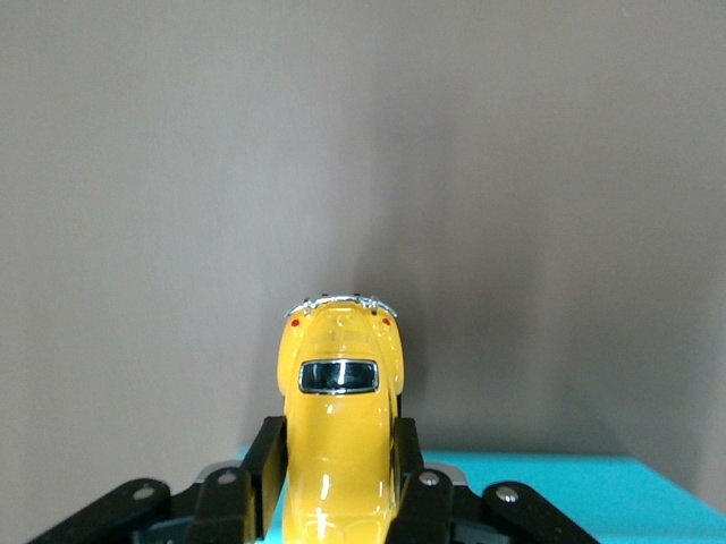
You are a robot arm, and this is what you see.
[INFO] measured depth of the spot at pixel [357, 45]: 0.263 metres
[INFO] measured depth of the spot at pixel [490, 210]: 0.278 metres
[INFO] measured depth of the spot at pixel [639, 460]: 0.303 metres
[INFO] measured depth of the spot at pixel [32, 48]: 0.253 metres
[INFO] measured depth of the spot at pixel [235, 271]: 0.274 metres
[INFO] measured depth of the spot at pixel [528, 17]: 0.267 metres
